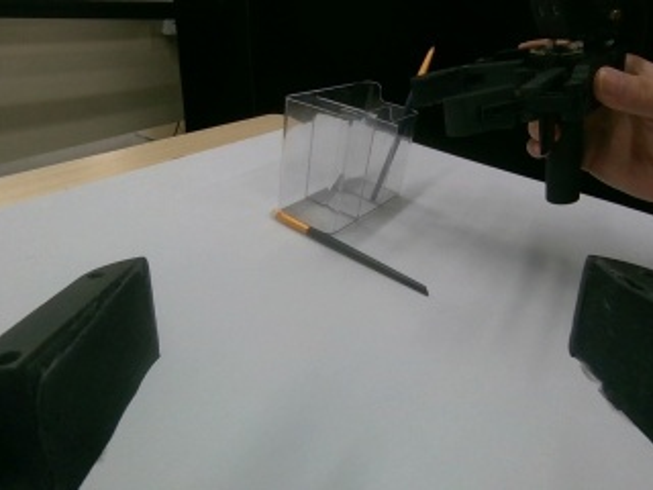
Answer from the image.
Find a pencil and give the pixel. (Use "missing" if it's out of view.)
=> (356,254)
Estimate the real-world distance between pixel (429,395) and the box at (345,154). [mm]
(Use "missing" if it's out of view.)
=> around 183 mm
